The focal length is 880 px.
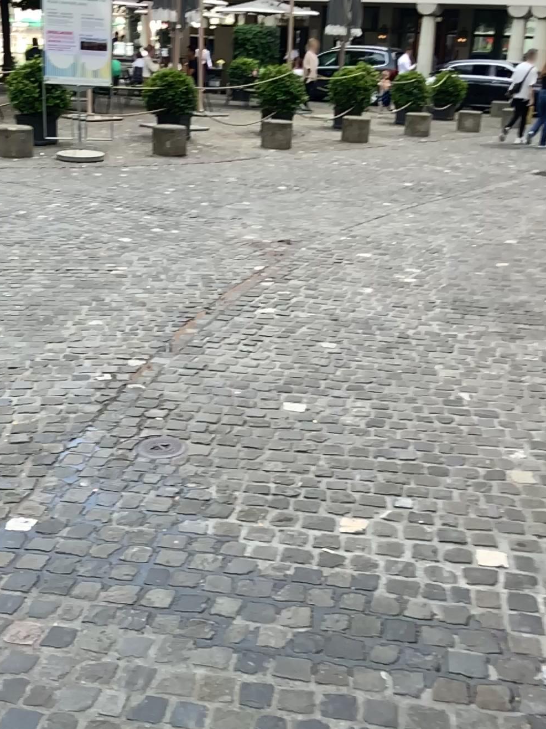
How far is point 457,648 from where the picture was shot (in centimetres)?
238

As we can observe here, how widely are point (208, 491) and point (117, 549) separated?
0.51m

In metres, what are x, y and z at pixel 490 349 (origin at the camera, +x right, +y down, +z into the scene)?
(1.21, -0.08, 4.95)

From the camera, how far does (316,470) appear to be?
3.45 meters

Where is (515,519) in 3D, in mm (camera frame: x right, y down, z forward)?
(858, 549, 3120)

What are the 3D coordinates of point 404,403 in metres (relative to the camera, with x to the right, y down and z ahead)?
(0.62, 0.19, 4.17)

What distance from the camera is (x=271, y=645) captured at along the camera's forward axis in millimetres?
2379

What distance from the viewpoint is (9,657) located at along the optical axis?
7.42 ft

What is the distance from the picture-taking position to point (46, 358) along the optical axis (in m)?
4.57

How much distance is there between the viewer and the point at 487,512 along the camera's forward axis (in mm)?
3175

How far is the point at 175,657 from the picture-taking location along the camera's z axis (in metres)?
2.31

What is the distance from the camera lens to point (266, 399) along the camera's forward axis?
4.15m

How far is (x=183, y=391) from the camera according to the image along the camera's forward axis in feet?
13.8
